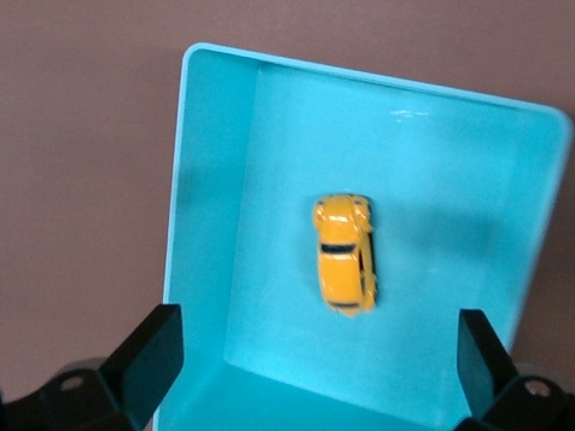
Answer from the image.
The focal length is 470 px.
Query: From where this photo was taken, how far away is the car at (347, 252)? Give it in inches.
Result: 15.0 inches
Query: Within 2 inches, is the end effector aimed at the car at (347, 252)? Reply YES or NO.
Result: YES
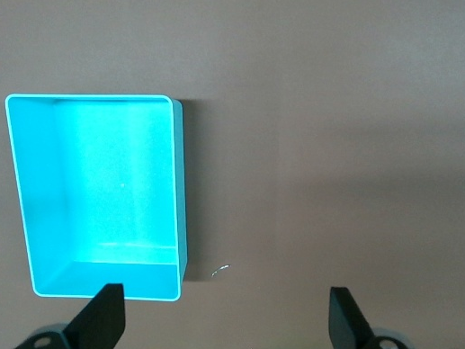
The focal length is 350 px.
Query: From where this photo was taken, how far away is the bin at (179, 189)? Give it in inches.
Result: 22.3 inches
